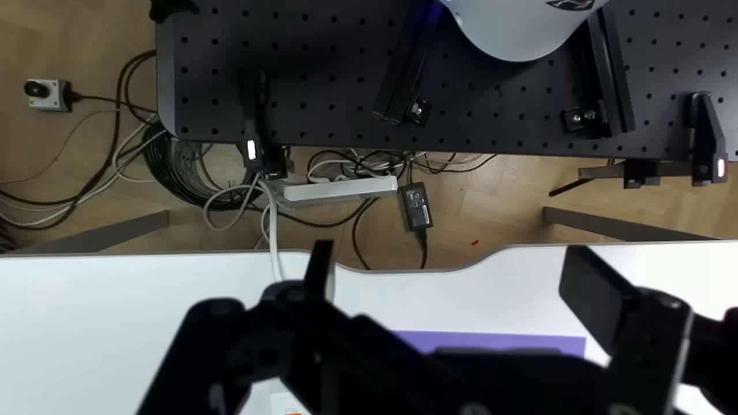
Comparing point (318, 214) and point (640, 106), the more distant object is point (318, 214).
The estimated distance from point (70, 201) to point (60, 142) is 15.8 centimetres.
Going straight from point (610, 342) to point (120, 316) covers 52.7 centimetres.
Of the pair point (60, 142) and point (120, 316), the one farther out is point (60, 142).
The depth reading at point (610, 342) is 12.8 centimetres.
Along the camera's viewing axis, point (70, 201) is 113.0 centimetres out.
